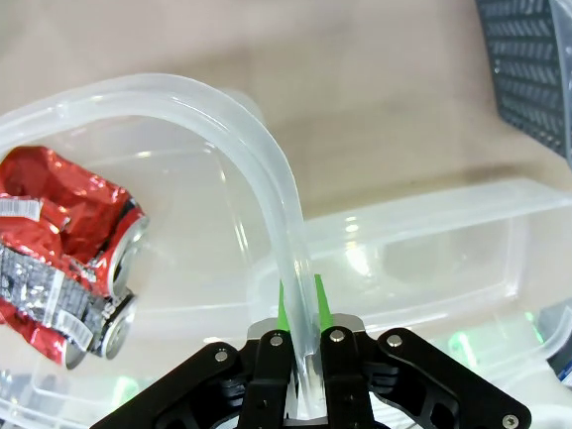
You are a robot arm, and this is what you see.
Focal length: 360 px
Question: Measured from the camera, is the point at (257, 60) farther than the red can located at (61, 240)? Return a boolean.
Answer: True

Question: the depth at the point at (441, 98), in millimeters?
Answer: 300 mm.

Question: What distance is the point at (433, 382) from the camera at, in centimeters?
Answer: 8.4 cm.

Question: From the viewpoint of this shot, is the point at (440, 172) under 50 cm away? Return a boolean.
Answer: True

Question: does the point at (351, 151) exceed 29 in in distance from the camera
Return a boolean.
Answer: False

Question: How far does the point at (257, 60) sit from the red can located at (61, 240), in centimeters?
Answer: 21.2 cm.

